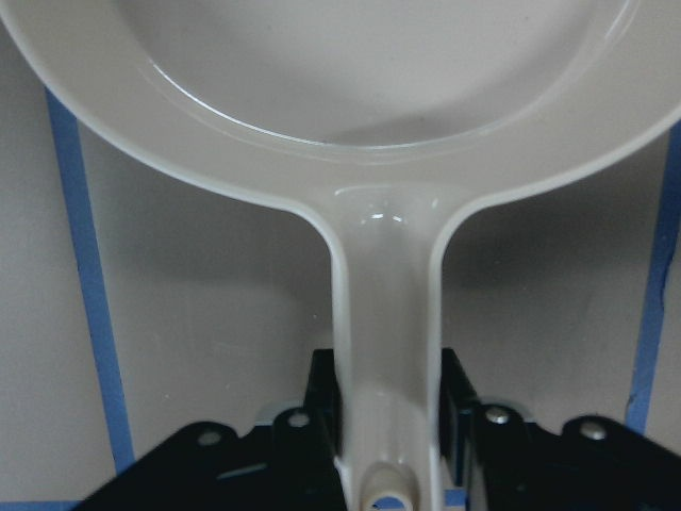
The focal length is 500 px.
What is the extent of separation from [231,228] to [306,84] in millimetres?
63

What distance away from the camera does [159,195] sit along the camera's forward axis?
0.195m

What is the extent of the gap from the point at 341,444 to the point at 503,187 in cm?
8.6

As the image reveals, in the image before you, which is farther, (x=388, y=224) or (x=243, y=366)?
(x=243, y=366)

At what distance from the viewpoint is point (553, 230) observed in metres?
0.204

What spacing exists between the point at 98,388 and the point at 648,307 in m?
0.241

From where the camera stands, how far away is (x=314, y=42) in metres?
0.179

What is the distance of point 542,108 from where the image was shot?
0.182 meters

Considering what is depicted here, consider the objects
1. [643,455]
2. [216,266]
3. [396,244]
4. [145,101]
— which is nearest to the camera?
[643,455]

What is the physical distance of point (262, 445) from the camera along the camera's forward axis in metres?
0.099

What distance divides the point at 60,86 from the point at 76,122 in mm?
54

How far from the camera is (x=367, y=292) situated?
0.143 metres

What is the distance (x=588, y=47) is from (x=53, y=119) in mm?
199

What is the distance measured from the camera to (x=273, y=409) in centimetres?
11.0

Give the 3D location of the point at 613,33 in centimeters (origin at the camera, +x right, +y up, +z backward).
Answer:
(9.2, 7.7, -17.3)

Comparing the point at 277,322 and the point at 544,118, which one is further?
the point at 277,322

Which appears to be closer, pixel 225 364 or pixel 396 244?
pixel 396 244

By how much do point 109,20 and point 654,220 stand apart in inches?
8.65

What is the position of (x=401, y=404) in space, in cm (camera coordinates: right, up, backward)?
(1.5, -4.2, -13.9)

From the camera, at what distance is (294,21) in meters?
0.177

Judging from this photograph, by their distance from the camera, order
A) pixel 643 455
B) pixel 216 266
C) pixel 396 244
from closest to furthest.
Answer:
pixel 643 455 → pixel 396 244 → pixel 216 266

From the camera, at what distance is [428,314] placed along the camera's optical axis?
14.0 centimetres

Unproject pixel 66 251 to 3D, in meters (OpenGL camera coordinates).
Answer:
(-0.114, 0.001, -0.201)
